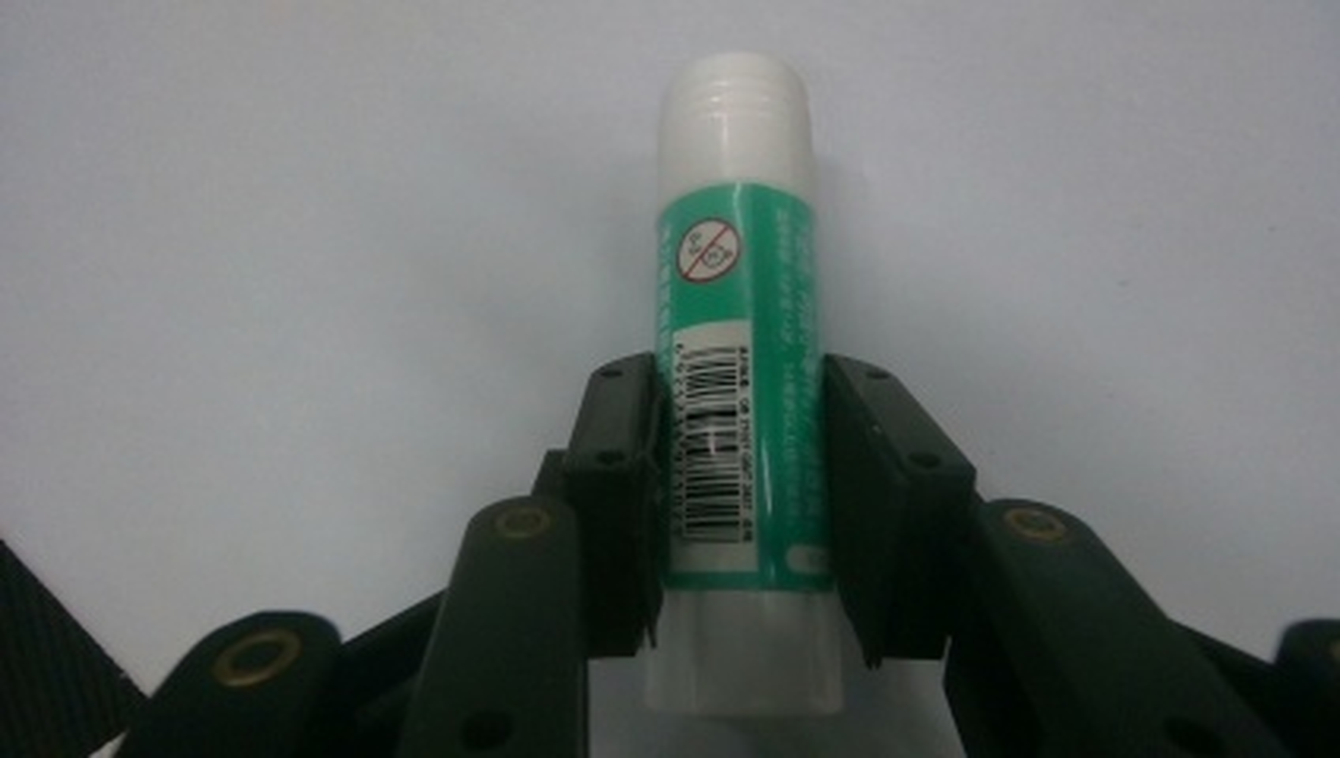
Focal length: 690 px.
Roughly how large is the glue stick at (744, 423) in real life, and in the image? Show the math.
Real size ≈ 8.2 cm
Edge pixels: (744, 55), (744, 715)
Apparent size = 715 - 55 = 660 px
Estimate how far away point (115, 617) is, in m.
0.10
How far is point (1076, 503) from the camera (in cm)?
11.0
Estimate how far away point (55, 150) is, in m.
0.13
